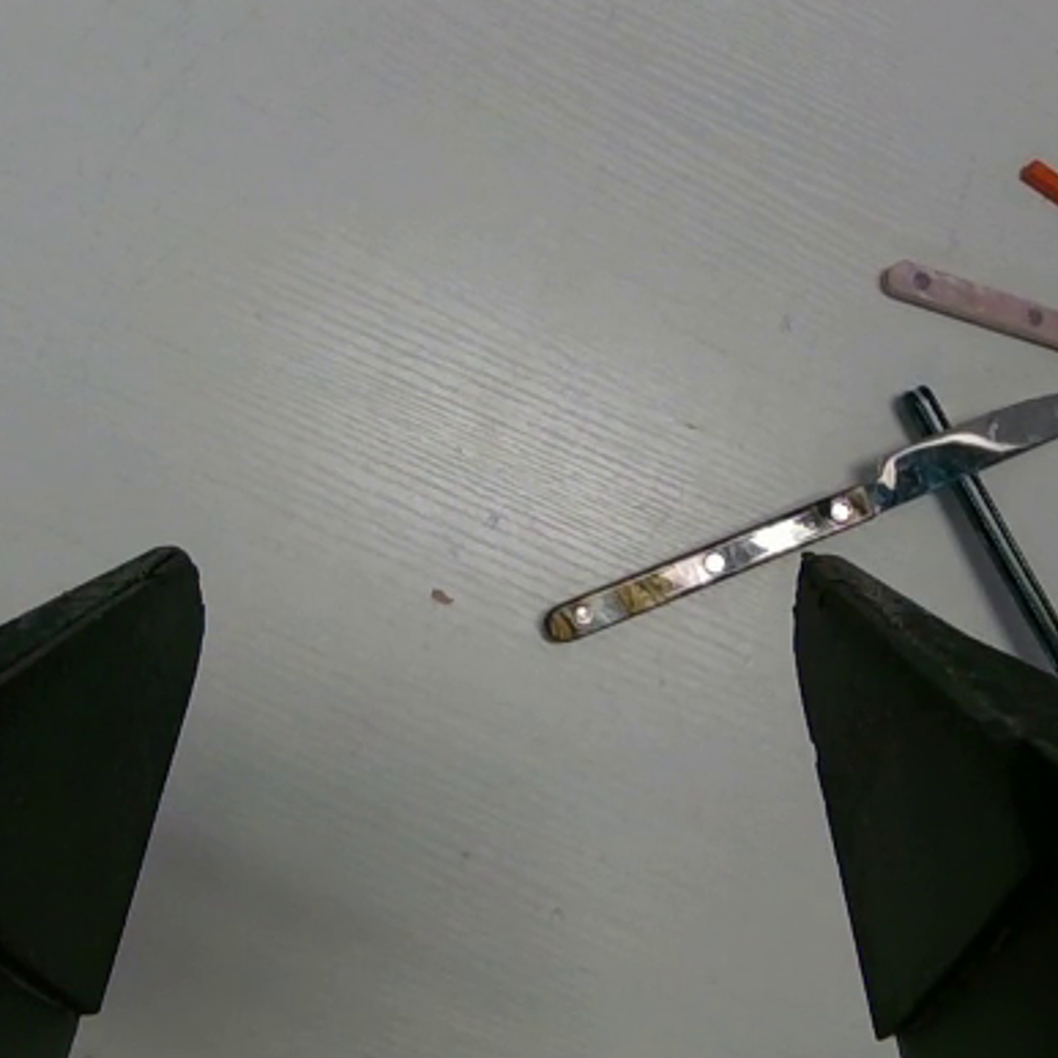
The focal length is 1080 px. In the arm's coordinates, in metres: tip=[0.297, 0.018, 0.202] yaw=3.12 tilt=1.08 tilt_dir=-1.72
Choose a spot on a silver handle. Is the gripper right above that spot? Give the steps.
Silver handle: pixel (772, 539)
Spot straight below the gripper: (379, 617)
Error right in the image ≈ 0.129 m
Error up in the image ≈ 0.027 m
Image right, in the arm's axes = (cos(yaw), sin(yaw)) = (cos(3.12), sin(3.12)) = (-1.000, 0.022)
Image up, in the arm's axes = (-sin(yaw), cos(yaw)) = (-0.022, -1.000)
Move = error right × image right + error up × image up = 0.129 × (-1.000, 0.022) + 0.027 × (-0.022, -1.000) = (-0.130, -0.024) m
Target = tip + move = (0.297, 0.018) + (-0.130, -0.024) = (0.167, -0.006) m
Length of the move = √((-0.130)² + (-0.024)²) = 0.132 m
Lined up (within 0.02 m)? 0.132 ≥ 0.02, so no
